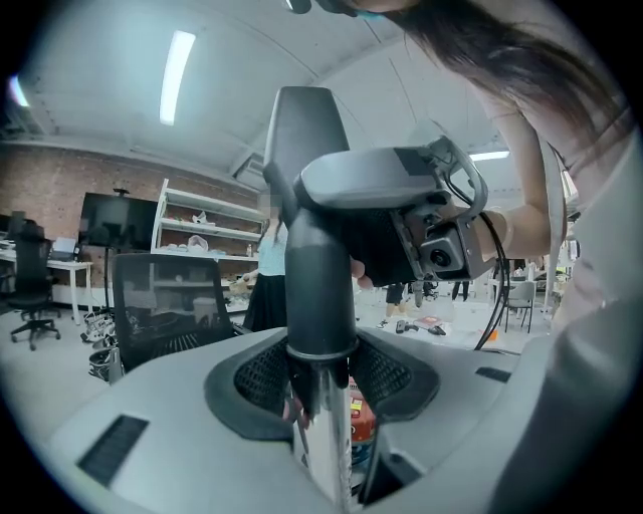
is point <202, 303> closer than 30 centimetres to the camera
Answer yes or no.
No
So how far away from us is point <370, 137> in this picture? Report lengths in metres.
2.023 metres
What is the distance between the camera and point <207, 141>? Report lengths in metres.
1.952 metres
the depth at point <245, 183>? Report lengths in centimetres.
301.2 centimetres
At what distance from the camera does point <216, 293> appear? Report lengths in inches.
26.2 inches
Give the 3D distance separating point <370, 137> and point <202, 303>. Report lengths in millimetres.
2880 millimetres
